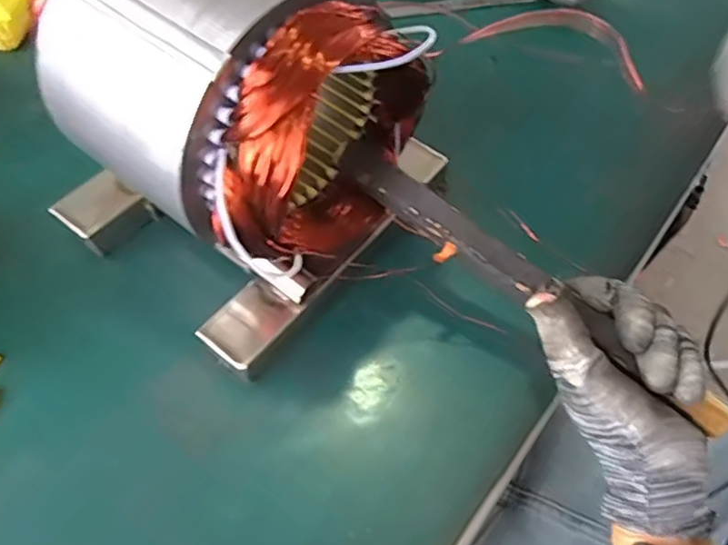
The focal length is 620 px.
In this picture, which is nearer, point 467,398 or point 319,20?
point 319,20

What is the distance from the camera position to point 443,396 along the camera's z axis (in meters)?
0.384

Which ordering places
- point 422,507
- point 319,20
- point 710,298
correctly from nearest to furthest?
point 319,20 → point 422,507 → point 710,298

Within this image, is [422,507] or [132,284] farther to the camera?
[132,284]

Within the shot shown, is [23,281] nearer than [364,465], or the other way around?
[364,465]

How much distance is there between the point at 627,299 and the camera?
1.086 ft

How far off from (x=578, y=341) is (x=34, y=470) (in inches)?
11.97

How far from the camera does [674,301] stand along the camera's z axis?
3.618 feet

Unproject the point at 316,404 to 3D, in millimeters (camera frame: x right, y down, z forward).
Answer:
(-26, 78, 389)

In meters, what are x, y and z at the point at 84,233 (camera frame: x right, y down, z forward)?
(-0.174, -0.026, 0.422)

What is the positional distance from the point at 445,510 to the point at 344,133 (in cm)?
22.8

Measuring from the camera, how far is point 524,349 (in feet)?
1.257

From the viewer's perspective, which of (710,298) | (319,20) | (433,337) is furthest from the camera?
(710,298)

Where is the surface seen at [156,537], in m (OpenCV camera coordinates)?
(-0.105, 0.137, 0.357)

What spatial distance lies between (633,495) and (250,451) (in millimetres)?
210

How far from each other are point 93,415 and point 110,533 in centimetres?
6.7

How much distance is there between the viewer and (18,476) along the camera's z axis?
378 millimetres

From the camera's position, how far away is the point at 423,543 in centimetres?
34.8

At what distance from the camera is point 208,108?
0.933 feet

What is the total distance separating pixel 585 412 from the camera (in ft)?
1.039

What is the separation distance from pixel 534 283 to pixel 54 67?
0.884ft

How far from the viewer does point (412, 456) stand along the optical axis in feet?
1.215

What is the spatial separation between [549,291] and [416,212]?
0.087m
